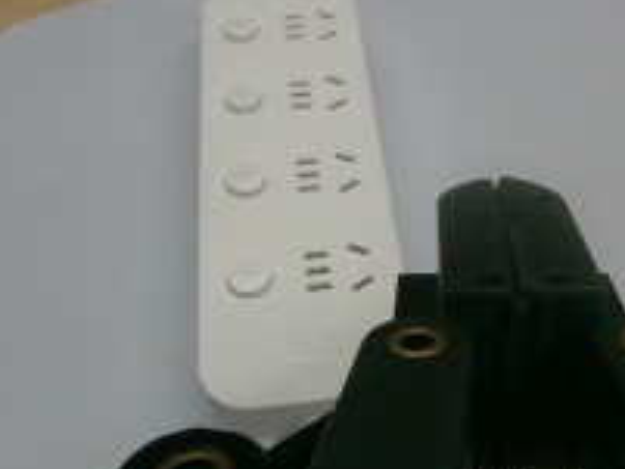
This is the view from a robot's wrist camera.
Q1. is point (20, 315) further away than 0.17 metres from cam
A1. Yep

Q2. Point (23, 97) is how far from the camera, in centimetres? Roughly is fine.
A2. 34

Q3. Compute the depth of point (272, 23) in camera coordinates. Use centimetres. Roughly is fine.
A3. 31

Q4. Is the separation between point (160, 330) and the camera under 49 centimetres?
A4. Yep

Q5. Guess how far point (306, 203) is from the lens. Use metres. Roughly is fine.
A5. 0.25

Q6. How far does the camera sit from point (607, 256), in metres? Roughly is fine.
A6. 0.26

